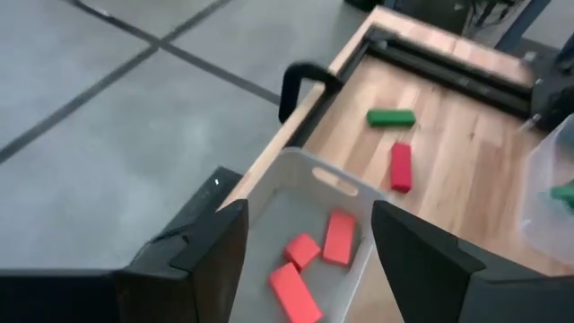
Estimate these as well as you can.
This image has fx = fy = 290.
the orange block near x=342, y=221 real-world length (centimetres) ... 6.3
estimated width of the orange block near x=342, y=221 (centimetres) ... 3.0
